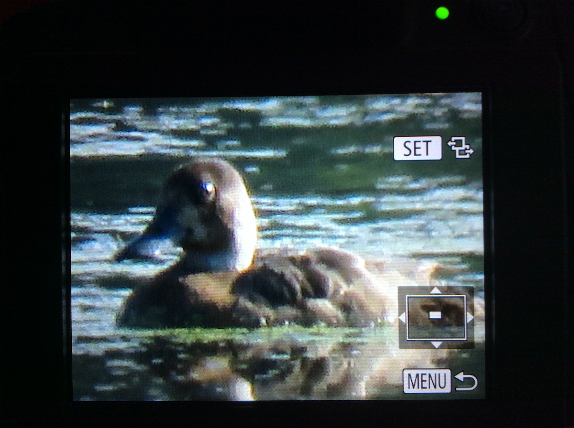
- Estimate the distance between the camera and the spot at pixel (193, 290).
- 0.140 metres
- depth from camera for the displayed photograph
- 0.139 metres
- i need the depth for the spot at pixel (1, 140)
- 0.141 metres
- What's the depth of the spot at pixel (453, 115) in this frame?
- 0.138 metres
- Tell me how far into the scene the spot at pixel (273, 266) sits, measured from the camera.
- 0.139 metres
